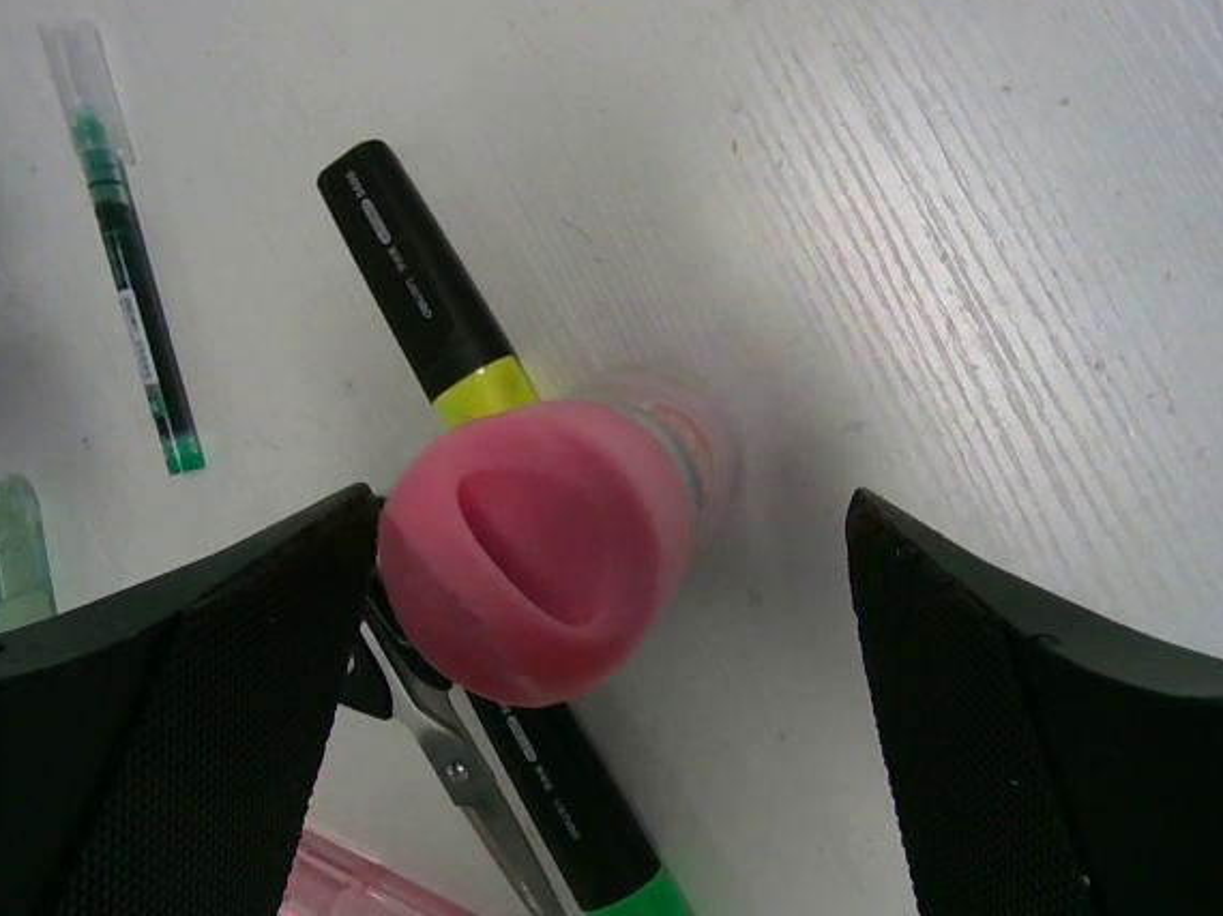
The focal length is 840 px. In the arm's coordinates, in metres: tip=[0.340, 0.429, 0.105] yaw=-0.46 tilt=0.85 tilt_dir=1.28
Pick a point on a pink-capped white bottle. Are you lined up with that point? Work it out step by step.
Pink-capped white bottle: at (548, 548)
Going straight down, the gripper lands at: (608, 507)
Error right in the image ≈ 0.001 m
Error up in the image ≈ 0.000 m
Image right, in the arm's axes = (cos(yaw), sin(yaw)) = (cos(-0.46), sin(-0.46)) = (0.896, -0.444)
Image up, in the arm's axes = (-sin(yaw), cos(yaw)) = (0.444, 0.896)
Move = error right · image right + error up · image up = 0.001 · (0.896, -0.444) + 0.000 · (0.444, 0.896) = (0.001, 0.000) m
Goal = tip + move = (0.340, 0.429) + (0.001, 0.000) = (0.341, 0.429) m
Length of the move = √(0.001² + 0.000²) = 0.001 m
Lined up (within 0.02 m)? 0.001 < 0.02, so yes
